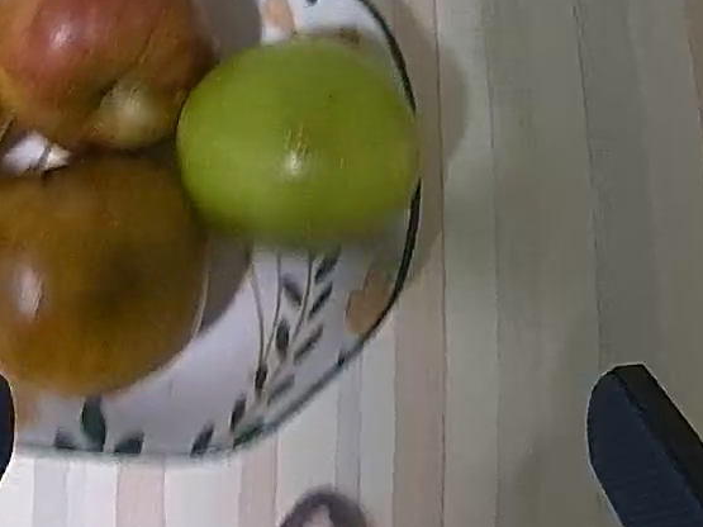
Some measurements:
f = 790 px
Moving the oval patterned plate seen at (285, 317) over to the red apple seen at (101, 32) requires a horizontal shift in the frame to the left.
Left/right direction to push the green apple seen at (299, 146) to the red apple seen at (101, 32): left.
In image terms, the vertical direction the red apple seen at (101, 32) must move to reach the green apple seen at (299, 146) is down.
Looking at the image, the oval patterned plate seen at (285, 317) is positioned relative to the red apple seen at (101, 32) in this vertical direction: down.
